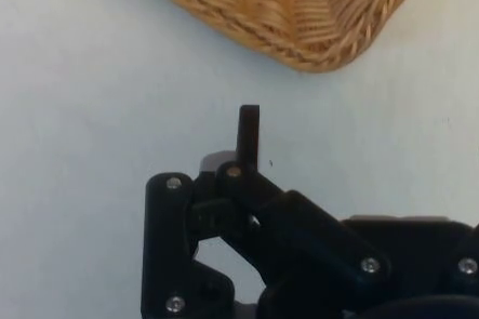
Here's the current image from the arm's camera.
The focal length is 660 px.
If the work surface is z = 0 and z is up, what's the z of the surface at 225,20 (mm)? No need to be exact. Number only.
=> 62
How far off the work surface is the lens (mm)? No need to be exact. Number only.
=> 412
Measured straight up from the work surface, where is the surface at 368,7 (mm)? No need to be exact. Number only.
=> 57
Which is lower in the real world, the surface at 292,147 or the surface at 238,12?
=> surface at 292,147
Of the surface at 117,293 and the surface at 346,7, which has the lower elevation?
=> surface at 117,293
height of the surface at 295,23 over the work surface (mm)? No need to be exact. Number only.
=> 42
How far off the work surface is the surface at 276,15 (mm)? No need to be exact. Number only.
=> 46
